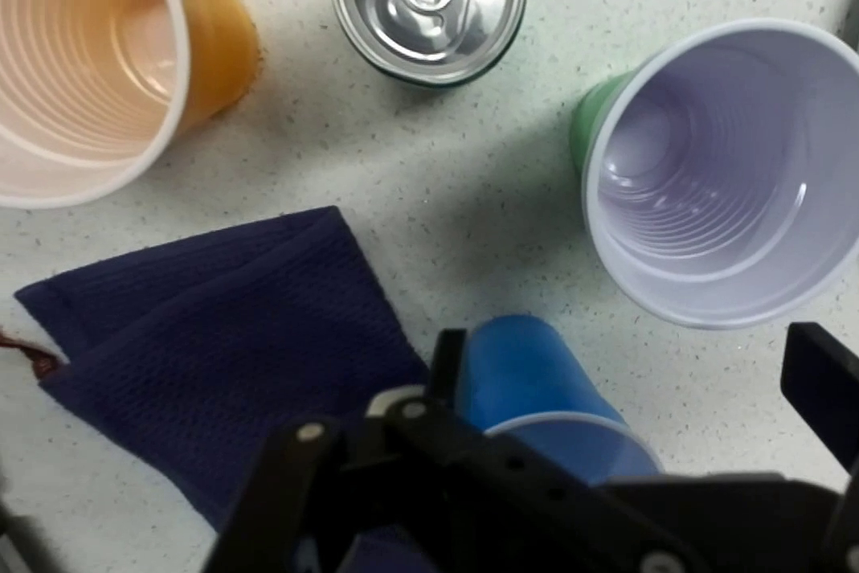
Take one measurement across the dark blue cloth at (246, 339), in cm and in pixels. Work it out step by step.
True size ≈ 16.0 cm
Endpoints: (91, 425), (371, 271)
Size in the image = √((371 − 91)² + (425 − 271)²) = 320 px
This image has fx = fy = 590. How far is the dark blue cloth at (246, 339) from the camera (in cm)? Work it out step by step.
Distance = focal length × true size ÷ size in the image = 590 × 16.0 ÷ 320 = 29.5 cm
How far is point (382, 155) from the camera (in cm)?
27.5
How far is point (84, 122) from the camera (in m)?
0.206
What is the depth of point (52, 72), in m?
0.206
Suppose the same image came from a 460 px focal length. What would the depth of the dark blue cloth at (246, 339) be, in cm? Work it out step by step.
Distance = focal length × true size ÷ size in the image = 460 × 16.0 ÷ 320 = 23.0 cm
